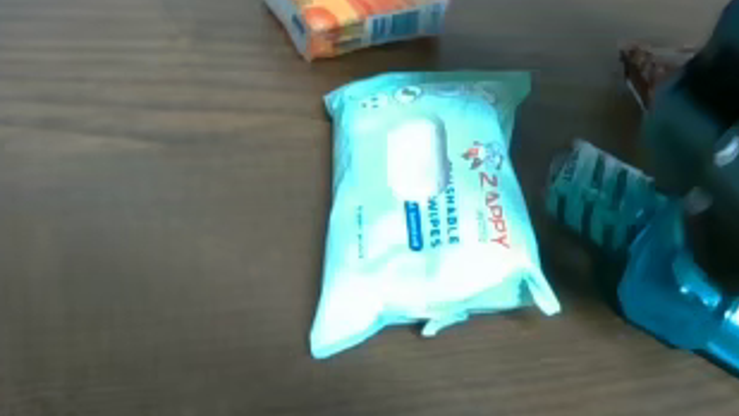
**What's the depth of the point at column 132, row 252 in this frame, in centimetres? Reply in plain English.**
The depth of the point at column 132, row 252 is 28.3 centimetres.

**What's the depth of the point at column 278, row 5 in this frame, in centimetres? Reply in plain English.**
The depth of the point at column 278, row 5 is 37.1 centimetres.

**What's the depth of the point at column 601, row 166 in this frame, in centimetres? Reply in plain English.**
The depth of the point at column 601, row 166 is 29.3 centimetres.

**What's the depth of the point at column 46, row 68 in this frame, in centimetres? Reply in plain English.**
The depth of the point at column 46, row 68 is 34.0 centimetres.

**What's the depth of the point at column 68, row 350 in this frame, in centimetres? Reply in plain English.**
The depth of the point at column 68, row 350 is 25.5 centimetres.

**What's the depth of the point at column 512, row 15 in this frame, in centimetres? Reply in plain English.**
The depth of the point at column 512, row 15 is 41.5 centimetres.

